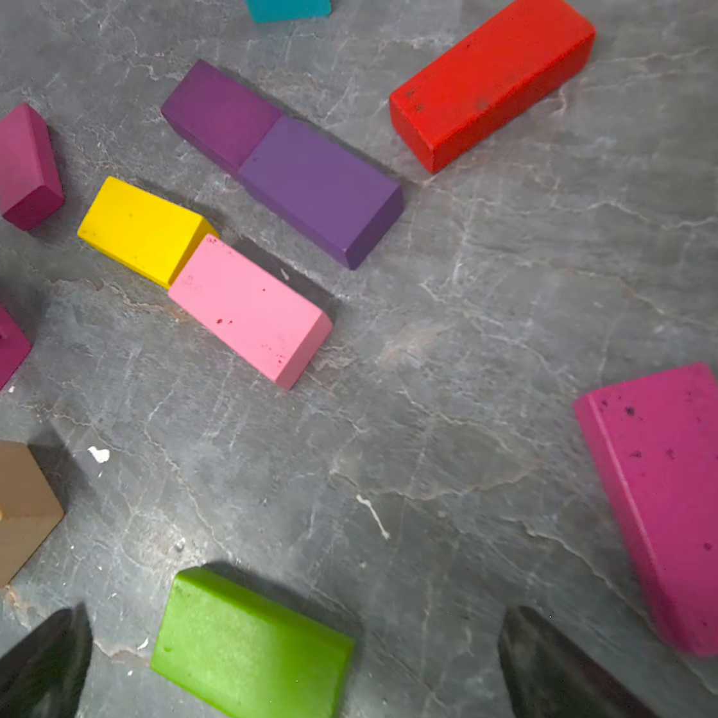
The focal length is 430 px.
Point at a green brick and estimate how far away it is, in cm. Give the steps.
Position in the image: (251, 661)
Edge pixels: (168, 597), (341, 703)
Span in the image = sqrt((341 - 168)^2 + (703 - 597)^2) = 203 px
Physical span: about 6.1 cm
Depth = focal length * physical span / span in the image = 430 * 6.1 / 203 = 12.9 cm
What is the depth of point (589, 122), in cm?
14.6
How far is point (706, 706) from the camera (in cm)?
10.6
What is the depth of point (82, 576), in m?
0.17
